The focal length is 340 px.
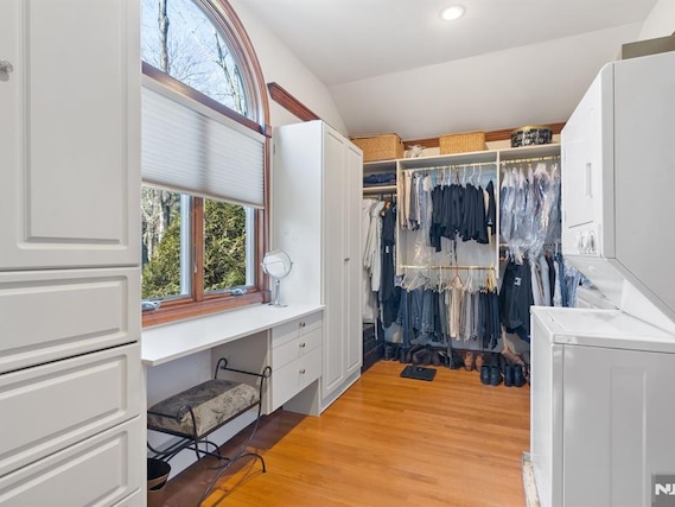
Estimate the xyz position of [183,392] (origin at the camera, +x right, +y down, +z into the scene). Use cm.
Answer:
(-77, 70, 175)

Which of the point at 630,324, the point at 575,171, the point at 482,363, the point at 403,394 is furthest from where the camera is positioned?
the point at 482,363

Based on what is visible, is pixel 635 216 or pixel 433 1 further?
pixel 433 1

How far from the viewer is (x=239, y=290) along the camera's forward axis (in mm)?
2395

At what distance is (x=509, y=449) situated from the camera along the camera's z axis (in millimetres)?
2011

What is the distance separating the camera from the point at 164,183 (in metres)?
1.83

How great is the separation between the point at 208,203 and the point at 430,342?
2.73 meters

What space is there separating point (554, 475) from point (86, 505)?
59.0 inches

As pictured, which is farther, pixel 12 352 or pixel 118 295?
pixel 118 295

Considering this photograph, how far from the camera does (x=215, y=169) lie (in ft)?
7.06

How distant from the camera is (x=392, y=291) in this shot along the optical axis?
11.8ft

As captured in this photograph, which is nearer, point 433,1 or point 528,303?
point 433,1

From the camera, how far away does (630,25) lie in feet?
8.17

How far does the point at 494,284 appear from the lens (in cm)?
331

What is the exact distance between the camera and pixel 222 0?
2.21 meters

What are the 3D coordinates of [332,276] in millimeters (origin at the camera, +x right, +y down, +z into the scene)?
(-33, 171, 2610)

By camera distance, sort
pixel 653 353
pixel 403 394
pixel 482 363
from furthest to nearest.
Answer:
1. pixel 482 363
2. pixel 403 394
3. pixel 653 353

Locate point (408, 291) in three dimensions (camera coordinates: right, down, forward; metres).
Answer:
(0.75, 0.40, 3.57)

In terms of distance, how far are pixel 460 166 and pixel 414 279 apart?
50.5 inches

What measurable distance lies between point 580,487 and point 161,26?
2883 mm

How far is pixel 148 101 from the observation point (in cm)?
173

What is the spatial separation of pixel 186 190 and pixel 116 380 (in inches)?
44.6

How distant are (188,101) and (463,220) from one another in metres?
2.50
